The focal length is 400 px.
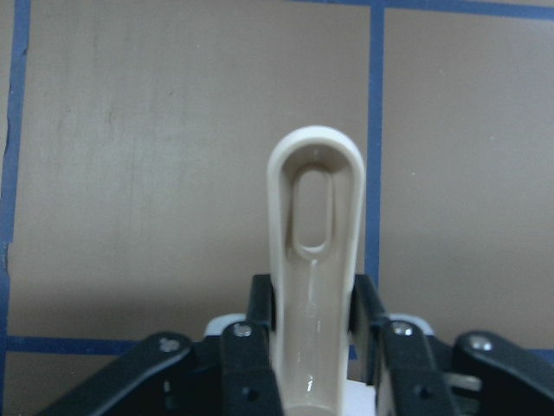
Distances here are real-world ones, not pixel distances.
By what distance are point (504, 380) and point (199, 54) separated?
256 mm

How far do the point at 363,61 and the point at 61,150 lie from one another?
0.699ft

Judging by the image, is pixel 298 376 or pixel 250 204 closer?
pixel 298 376

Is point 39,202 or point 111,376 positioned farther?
point 39,202

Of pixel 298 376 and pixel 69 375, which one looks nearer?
pixel 298 376

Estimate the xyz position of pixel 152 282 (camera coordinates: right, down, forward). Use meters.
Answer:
(-0.082, 0.048, 0.256)

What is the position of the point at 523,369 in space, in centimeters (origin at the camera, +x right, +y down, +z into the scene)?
(5.8, 3.9, 9.4)

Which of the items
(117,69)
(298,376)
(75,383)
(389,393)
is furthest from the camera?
(117,69)

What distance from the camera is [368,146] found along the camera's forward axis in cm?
27.0

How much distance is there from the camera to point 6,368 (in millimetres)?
247

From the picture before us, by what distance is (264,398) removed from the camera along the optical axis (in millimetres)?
80

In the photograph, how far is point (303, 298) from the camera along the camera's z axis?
16.2 cm

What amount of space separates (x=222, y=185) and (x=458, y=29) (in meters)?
0.199

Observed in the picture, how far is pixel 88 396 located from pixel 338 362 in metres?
0.103

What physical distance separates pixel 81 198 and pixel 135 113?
0.066m

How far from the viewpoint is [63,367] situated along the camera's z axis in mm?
249

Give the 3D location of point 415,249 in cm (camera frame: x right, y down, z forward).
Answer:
(8.9, 2.8, 26.3)

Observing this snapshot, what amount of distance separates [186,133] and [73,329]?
14.5 centimetres

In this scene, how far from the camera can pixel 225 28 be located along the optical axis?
0.911 ft

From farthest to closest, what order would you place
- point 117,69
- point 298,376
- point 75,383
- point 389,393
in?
1. point 117,69
2. point 75,383
3. point 298,376
4. point 389,393

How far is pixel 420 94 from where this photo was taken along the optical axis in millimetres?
276

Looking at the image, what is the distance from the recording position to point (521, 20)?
284 millimetres

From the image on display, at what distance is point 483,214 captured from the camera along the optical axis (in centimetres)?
26.7
